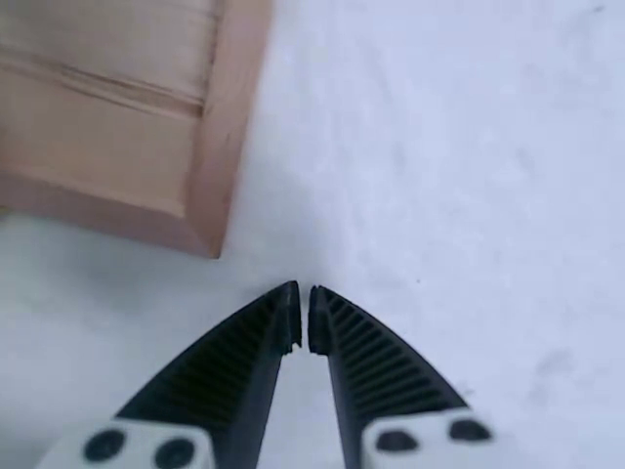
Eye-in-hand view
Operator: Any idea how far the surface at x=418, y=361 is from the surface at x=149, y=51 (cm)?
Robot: 9.1 centimeters
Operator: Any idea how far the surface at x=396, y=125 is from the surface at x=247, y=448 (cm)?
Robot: 8.0 centimeters
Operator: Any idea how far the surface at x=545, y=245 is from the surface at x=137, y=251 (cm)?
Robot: 11.2 centimeters
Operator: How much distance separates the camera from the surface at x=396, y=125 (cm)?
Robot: 10.8 centimeters
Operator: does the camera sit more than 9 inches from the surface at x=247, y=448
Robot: no
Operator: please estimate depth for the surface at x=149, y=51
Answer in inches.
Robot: 3.9 inches
